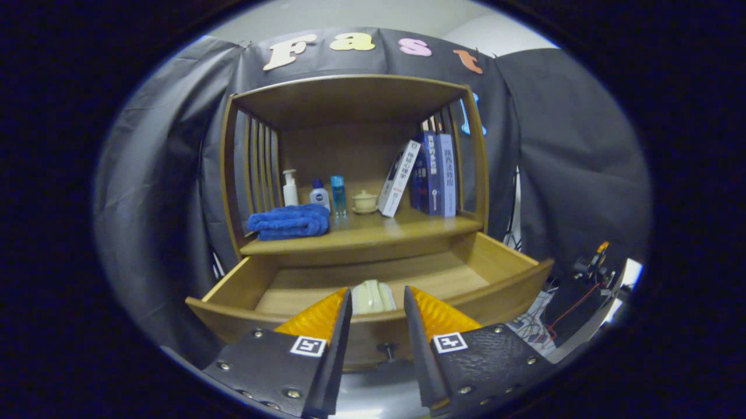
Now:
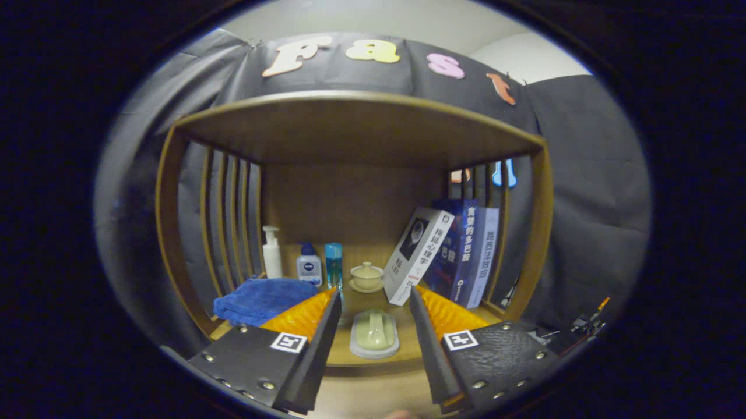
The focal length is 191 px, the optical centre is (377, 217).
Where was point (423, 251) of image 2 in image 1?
[401, 168]
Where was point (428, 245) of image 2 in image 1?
[404, 164]
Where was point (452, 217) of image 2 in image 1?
[419, 145]
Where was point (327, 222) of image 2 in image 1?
[331, 166]
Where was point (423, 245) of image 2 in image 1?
[400, 165]
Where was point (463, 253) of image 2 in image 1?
[430, 167]
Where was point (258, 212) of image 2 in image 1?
[277, 165]
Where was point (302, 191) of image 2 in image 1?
[310, 146]
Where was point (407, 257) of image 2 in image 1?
[391, 179]
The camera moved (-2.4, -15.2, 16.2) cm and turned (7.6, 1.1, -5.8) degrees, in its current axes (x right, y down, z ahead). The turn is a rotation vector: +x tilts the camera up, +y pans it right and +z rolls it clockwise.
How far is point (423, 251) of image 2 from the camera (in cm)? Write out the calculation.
In image 1: (401, 168)
Lens distortion: too large to triangulate
Estimated depth ≈ 36.7 cm
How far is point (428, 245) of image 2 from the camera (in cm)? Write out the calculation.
In image 1: (404, 164)
Lens distortion: too large to triangulate
Estimated depth ≈ 36.7 cm
